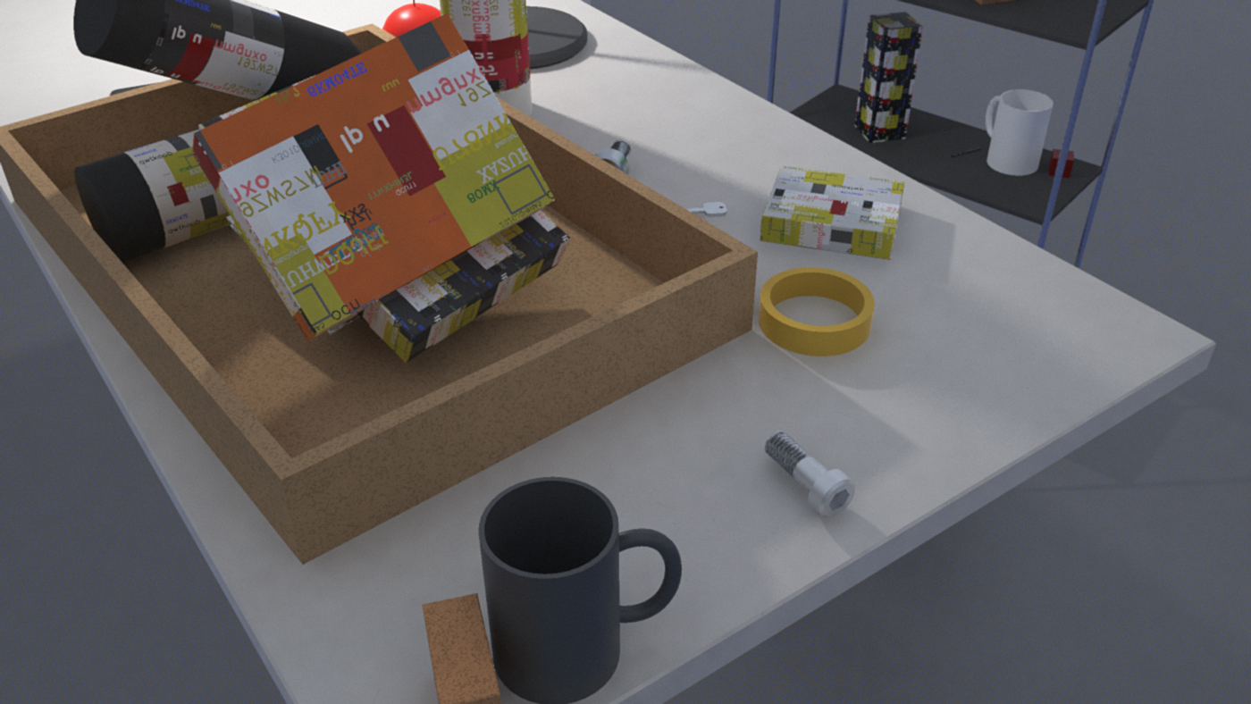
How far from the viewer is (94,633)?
188.6 centimetres

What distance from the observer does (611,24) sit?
1.46m

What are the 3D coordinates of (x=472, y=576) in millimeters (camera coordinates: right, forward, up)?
(-97, 739, -143)

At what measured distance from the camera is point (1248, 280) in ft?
8.81

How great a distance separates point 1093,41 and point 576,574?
4.339ft

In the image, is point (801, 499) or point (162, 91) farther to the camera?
point (162, 91)

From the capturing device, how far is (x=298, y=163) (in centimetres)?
83.8

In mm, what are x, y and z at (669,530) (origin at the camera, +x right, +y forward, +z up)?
(29, 770, -118)

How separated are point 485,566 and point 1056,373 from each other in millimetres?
503

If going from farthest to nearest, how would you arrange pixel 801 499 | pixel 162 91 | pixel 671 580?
pixel 162 91
pixel 801 499
pixel 671 580

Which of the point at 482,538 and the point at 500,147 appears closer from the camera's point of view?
the point at 482,538

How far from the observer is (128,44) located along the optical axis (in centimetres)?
98.7

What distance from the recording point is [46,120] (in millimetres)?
1088

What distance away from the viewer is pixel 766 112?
1.26m

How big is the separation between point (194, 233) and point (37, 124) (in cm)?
20.4

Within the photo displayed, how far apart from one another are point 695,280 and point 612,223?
176 millimetres

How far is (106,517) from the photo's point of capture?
2.09 meters
